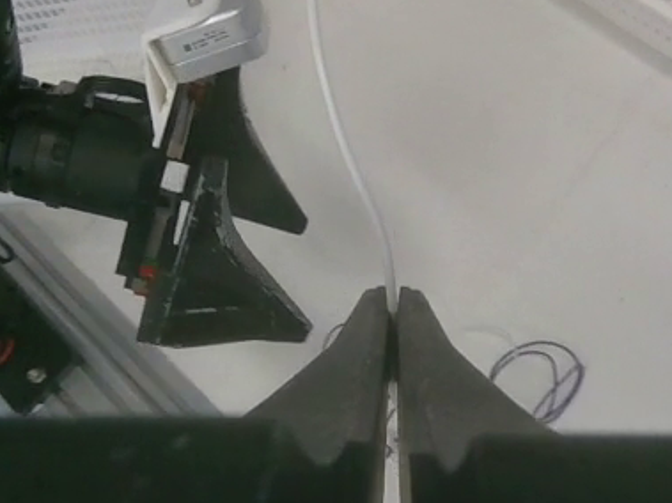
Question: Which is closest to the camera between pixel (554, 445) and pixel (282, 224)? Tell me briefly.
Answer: Pixel (554, 445), I think.

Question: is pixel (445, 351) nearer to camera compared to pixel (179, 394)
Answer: yes

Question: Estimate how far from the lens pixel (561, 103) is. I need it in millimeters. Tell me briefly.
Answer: 580 millimetres.

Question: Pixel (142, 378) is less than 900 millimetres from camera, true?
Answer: yes

